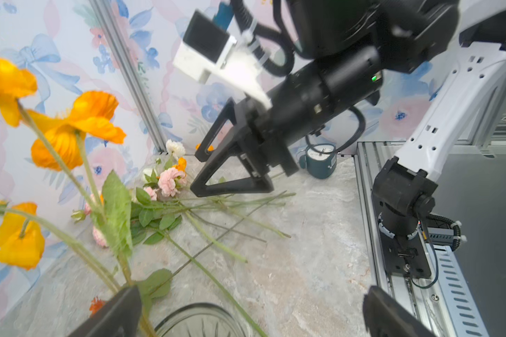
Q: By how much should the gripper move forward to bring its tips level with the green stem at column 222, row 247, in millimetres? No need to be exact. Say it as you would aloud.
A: three hundred two millimetres
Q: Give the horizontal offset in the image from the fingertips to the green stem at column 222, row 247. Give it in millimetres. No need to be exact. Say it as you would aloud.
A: sixty millimetres left
